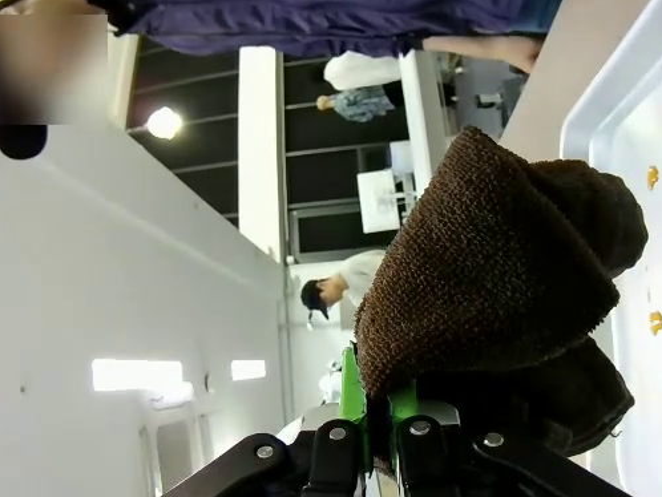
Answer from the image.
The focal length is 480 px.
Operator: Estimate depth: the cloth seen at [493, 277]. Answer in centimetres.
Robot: about 10.7 cm
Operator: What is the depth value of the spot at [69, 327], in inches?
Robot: about 85.9 in
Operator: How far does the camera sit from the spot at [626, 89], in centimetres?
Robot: about 30.2 cm
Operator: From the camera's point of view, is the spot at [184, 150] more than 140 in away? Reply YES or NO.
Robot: YES
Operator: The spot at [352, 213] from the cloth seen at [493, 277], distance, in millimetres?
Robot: about 6121 mm
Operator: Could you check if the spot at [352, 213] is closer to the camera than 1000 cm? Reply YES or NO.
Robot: YES
